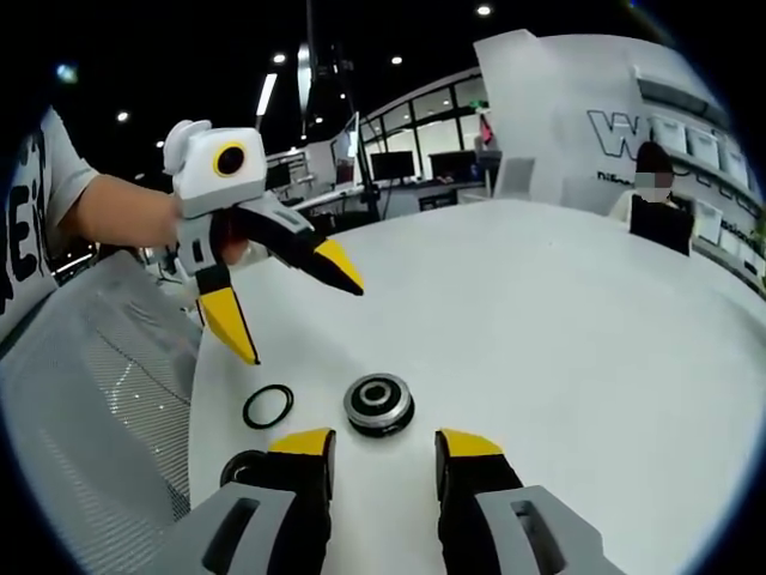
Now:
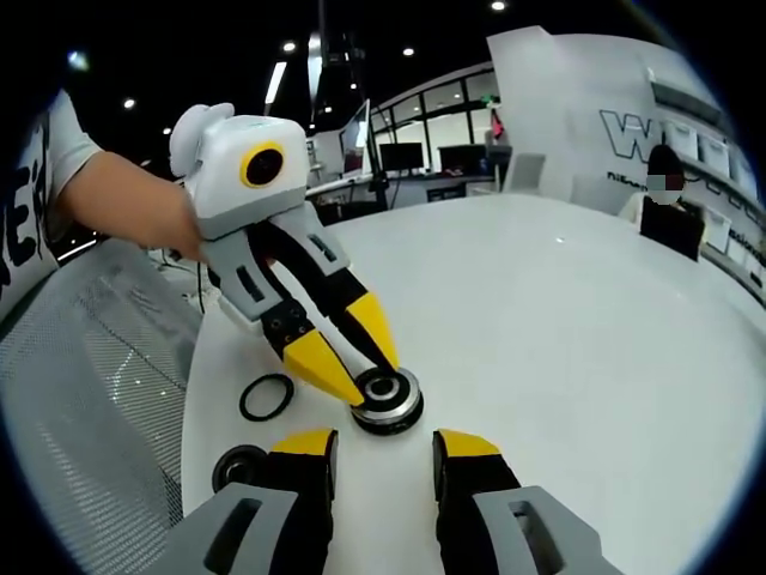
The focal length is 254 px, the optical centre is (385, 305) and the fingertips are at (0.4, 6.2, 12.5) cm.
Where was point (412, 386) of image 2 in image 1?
[402, 391]
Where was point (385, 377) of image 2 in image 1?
[378, 384]
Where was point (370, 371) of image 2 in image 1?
[364, 379]
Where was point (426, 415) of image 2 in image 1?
[416, 418]
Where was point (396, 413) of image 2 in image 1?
[389, 416]
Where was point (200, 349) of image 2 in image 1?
[202, 360]
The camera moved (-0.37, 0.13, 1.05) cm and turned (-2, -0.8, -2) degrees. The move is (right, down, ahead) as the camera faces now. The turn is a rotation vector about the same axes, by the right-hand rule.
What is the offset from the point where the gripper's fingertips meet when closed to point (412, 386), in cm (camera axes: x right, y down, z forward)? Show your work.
In image 1: (402, 391)
Lens distortion: small
Corrected for the turn = (402, 391) rotated by (2, 0.8, 2) degrees = (403, 382)
Parallax in x = 403 − 412 = -9 px, too small to triangulate
Depth by eye ≈ 13.7 cm
Right of the camera ≈ 1.5 cm
Down from the camera ≈ 4.6 cm
From the fingertips = (right, down, depth) − fingertips = (1.5, 4.6, 13.7) − (0.4, 6.2, 12.5) = (1.1, -1.6, 1.2) cm
Between the fingers? maybe
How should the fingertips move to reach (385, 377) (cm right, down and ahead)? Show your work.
In image 1: (378, 384)
Lens distortion: small
Corrected for the turn = (378, 384) rotated by (2, 0.8, 2) degrees = (379, 374)
Parallax in x = 379 − 385 = -6 px, too small to triangulate
Depth by eye ≈ 14.4 cm
Right of the camera ≈ 0.0 cm
Down from the camera ≈ 4.3 cm
From the fingertips = (right, down, depth) − fingertips = (0.0, 4.3, 14.4) − (0.4, 6.2, 12.5) = (-0.4, -1.9, 1.9) cm
Between the fingers? no
